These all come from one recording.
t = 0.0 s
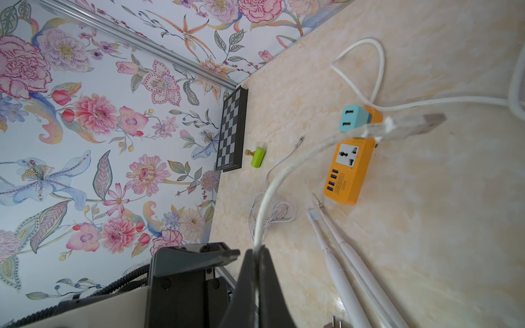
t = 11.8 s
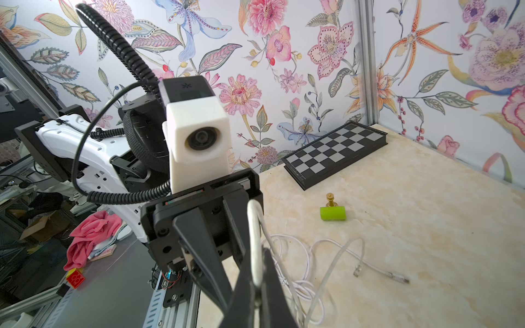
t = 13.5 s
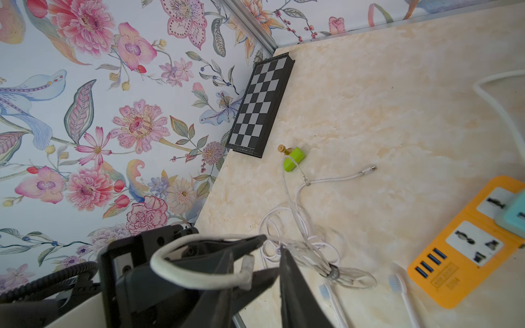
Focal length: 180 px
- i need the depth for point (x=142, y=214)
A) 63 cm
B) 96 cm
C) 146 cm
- A)
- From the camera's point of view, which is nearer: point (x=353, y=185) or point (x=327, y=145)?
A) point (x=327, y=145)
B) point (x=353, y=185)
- B)
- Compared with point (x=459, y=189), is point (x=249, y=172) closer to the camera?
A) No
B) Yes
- A)
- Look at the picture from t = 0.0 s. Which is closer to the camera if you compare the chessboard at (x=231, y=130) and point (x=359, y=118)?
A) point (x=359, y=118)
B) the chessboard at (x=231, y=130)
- A)
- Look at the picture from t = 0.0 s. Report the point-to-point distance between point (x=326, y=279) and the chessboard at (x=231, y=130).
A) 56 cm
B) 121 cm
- A)
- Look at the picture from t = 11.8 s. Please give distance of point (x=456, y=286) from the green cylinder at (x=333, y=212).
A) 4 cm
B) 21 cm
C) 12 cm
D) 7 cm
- B)
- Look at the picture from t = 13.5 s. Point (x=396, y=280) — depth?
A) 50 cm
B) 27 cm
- B)
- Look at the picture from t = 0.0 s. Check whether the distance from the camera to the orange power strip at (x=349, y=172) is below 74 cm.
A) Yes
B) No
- A)
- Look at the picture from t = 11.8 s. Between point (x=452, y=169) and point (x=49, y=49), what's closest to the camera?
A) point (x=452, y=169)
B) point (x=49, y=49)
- A)
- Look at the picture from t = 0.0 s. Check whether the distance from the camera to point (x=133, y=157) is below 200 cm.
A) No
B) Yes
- B)
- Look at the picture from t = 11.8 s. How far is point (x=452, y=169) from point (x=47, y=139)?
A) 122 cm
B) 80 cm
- B)
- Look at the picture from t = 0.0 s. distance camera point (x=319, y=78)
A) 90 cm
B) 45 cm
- B)
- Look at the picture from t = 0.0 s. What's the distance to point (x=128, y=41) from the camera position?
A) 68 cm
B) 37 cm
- A)
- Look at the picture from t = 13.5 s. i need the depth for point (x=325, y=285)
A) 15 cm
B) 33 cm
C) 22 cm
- B)
